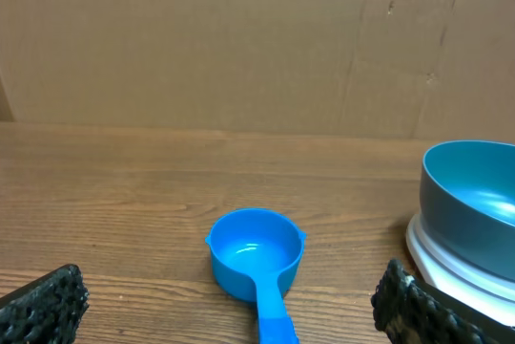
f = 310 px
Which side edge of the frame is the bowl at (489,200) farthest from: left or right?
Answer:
Left
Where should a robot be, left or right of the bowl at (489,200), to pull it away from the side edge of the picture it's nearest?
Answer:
Left
